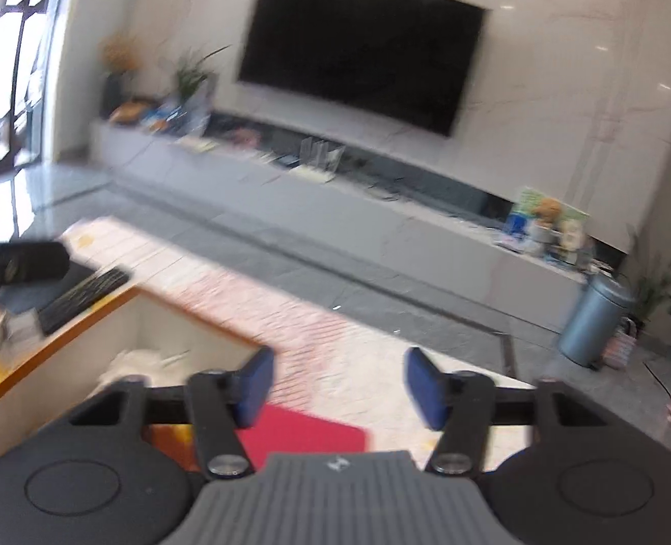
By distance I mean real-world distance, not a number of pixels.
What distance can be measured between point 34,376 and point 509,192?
1897 millimetres

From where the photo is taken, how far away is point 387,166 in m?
1.844

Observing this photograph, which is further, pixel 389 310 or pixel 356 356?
pixel 389 310

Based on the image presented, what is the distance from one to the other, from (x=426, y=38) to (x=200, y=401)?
70.16 inches

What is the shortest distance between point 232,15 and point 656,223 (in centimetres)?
257.9

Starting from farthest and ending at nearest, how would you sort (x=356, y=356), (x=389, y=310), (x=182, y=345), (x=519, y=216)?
(x=519, y=216) > (x=389, y=310) > (x=356, y=356) > (x=182, y=345)

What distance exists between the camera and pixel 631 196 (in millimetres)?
1489

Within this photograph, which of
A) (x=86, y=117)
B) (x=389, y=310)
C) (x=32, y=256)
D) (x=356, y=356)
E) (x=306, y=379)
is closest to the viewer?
(x=32, y=256)

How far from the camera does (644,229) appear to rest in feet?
4.995

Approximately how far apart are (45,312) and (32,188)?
6.009 ft

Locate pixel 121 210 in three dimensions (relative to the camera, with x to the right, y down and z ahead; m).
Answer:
(-1.057, -0.298, 1.658)

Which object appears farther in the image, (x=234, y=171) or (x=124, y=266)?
(x=234, y=171)

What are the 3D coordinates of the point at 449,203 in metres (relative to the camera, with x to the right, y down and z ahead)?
(0.569, -0.344, 1.826)

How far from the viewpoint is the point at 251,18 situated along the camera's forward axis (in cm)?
160.8

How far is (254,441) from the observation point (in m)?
0.289

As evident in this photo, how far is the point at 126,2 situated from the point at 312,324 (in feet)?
8.424

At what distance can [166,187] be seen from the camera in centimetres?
197.7

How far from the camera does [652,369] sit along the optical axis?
154.5 cm

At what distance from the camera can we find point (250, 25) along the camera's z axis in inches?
63.93

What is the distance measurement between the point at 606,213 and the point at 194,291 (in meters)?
1.904

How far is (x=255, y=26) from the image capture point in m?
1.621

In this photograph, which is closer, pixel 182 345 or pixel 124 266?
pixel 182 345

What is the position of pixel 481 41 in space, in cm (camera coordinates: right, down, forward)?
(64.2, -101.7, 137.5)
